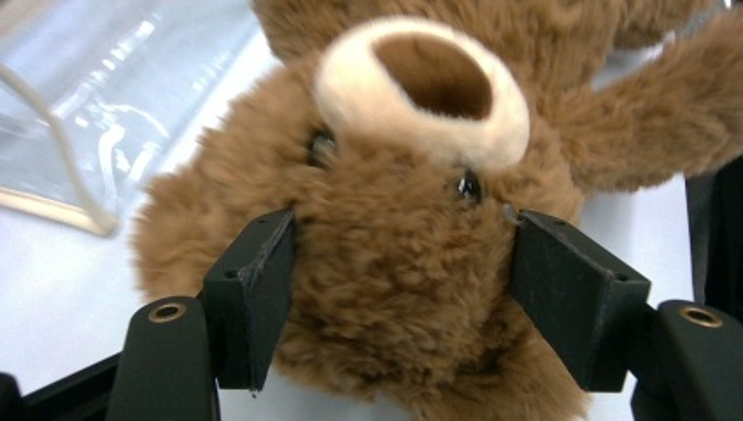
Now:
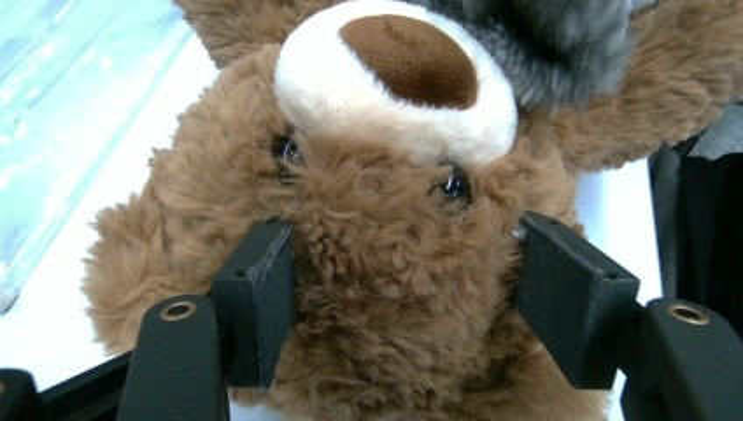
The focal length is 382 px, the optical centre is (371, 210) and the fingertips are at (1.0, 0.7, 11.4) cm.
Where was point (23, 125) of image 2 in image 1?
[123, 90]
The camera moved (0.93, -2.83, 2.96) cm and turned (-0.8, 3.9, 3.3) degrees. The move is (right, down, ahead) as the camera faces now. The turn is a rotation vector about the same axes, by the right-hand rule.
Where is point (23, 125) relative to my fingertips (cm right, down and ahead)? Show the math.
In image 1: (123, 90)
Lens distortion: small
With the camera's turn undone = (123, 90) rotated by (0.8, -3.9, -3.3) degrees = (76, 94)
Shift in x = 76 - 23 = 53 px
Pixels from centre = 76 - 371 = -295 px
Depth = (focal length * move right - pixels from centre * move ahead) / shift = (382 * 0.93 - (-295) * 2.96) / 53 = (355.26 - (-873.2)) / 53 = 1228.46 / 53 = 23.2 cm
Right of the camera: about -21.4 cm
Down from the camera: about -5.2 cm
From the fingertips = (right, down, depth) - fingertips = (-21.4, -5.2, 23.2) - (1.0, 0.7, 11.4) = (-22.4, -5.9, 11.8) cm
Would the fingertips close on that exact spot? no
